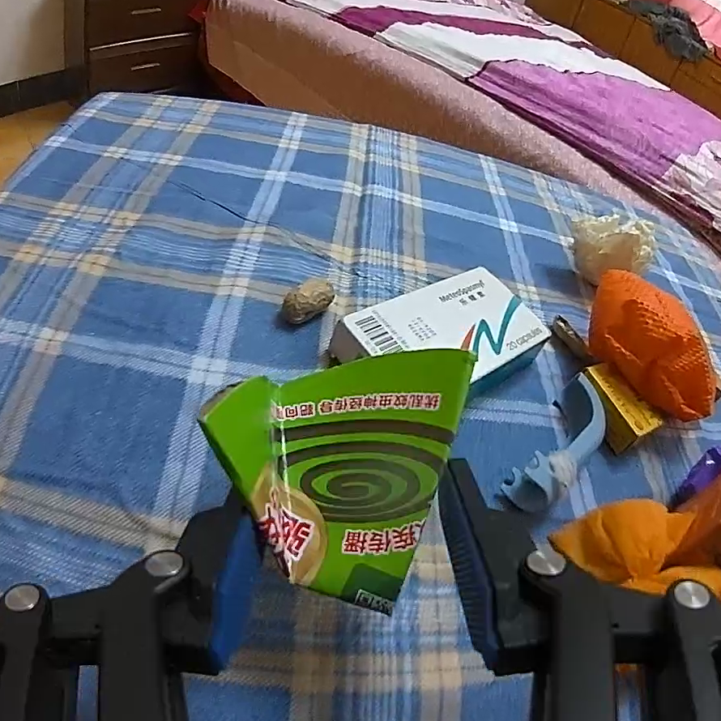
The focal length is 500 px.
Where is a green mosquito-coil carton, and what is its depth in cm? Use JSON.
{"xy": [338, 455], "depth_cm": 10.7}
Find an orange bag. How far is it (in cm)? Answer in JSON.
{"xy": [640, 330], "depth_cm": 20.3}
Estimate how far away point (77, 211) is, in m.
0.228
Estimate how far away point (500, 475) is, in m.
0.184
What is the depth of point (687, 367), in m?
0.198
